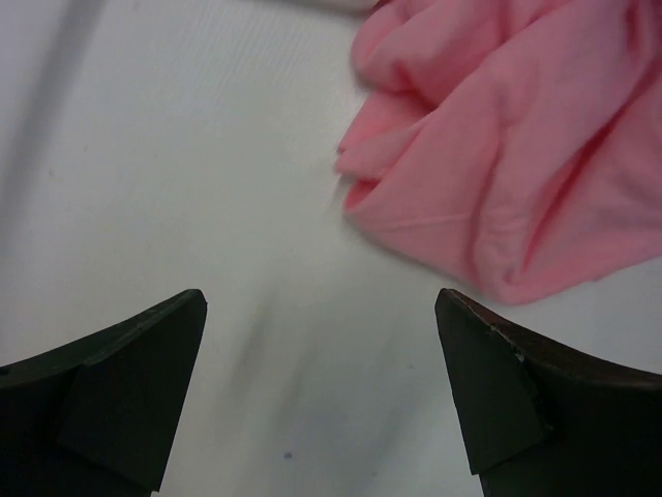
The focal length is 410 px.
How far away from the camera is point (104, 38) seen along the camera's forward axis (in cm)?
27.3

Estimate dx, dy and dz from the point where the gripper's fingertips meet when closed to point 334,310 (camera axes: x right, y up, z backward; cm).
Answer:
(0.6, -2.2, -12.8)

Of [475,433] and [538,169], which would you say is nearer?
[475,433]

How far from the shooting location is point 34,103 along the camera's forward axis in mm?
285

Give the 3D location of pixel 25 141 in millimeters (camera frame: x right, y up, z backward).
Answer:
(-223, 82, -289)

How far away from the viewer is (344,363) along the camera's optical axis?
28.2cm

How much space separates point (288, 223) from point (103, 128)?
147 mm

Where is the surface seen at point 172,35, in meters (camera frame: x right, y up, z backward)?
(-0.108, 0.146, -0.267)

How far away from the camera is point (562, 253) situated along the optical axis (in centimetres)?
20.6

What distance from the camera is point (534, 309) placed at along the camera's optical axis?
261 millimetres

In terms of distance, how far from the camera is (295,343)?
284 millimetres

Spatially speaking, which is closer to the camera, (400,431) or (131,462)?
(131,462)

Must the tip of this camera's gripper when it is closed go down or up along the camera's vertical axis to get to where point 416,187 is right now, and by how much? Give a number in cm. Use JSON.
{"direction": "up", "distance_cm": 5.3}

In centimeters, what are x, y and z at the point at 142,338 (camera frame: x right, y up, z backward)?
(-4.9, -2.1, -10.2)

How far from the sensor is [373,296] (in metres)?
0.27

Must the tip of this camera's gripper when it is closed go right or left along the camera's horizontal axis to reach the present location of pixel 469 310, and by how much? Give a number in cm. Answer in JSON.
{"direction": "right", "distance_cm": 4.5}

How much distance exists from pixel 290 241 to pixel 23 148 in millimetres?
208

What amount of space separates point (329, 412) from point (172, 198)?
0.19 metres

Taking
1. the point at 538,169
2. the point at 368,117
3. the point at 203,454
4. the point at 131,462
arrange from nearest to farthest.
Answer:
1. the point at 131,462
2. the point at 538,169
3. the point at 368,117
4. the point at 203,454

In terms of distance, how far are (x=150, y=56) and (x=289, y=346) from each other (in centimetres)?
22.0

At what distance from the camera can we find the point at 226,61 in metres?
0.27

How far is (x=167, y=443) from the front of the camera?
4.61 inches

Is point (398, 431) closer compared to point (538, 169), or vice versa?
point (538, 169)

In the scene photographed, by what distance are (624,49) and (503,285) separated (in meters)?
0.12

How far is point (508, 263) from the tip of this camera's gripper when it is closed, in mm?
112

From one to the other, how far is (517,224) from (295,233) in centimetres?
13.9

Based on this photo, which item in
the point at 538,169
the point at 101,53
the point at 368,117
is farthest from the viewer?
the point at 101,53
